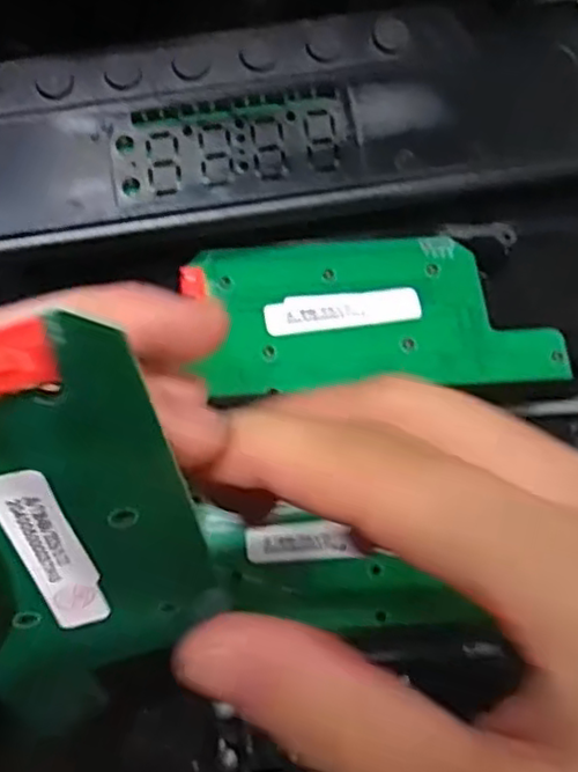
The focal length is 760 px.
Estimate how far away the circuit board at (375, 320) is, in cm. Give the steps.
Endpoints: (195, 367), (568, 347)
Real size ≈ 11.9 cm
Apparent size = √((568 − 195)² + (367 − 347)²) = 374 px
Distance = focal length × real size ÷ apparent size = 760 × 11.9 ÷ 374 = 24.2 cm
